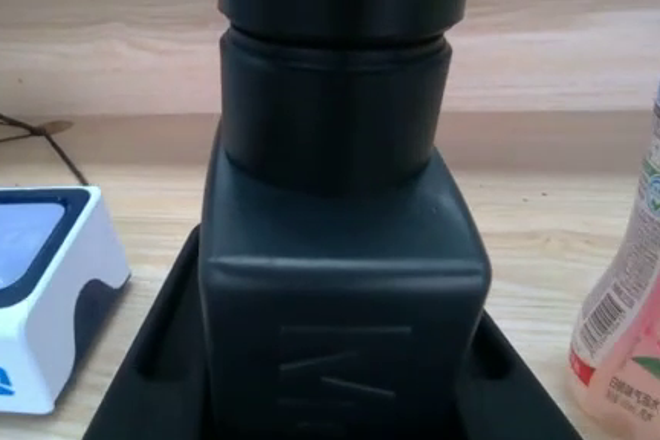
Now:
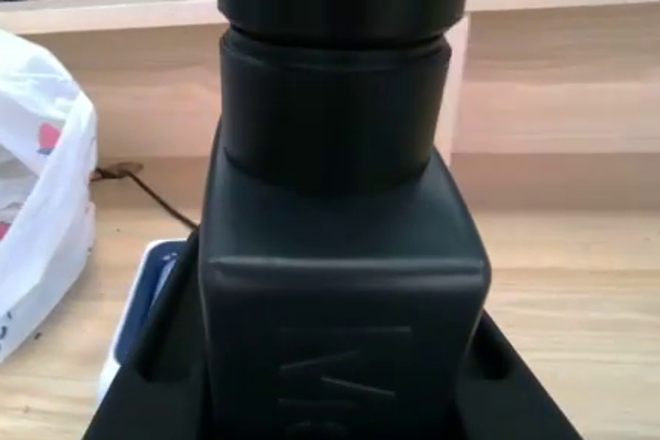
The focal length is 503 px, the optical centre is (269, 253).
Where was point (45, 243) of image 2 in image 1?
out of view
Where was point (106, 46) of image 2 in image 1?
[28, 3]
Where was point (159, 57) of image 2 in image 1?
[78, 12]
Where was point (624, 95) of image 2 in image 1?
[550, 45]
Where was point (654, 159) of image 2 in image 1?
[584, 116]
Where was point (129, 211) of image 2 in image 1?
[34, 166]
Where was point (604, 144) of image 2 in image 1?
[533, 100]
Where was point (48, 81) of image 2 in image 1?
out of view
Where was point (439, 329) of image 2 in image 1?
on the gripper
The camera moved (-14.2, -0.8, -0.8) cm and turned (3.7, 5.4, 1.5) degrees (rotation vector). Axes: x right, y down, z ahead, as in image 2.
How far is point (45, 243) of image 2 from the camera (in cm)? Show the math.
Match in image 1: out of view, so can't triangulate
Depth ≈ 30.8 cm
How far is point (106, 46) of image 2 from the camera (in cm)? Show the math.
Match in image 1: (28, 3)
Lens distortion: small
Corrected for the turn = (28, 3) rotated by (-3.7, -5.4, -1.5) degrees = (-31, 38)
Shift in x = -31 - 106 = -137 px
Pixels from centre = -31 - 269 = -300 px
Depth = (focal length * move right - pixels from centre * move ahead) / shift = (503 * (-14.2) - (-300) * (-0.8)) / (-137) = (-7142.6 - 240) / (-137) = -7382.6 / (-137) = 53.9 cm
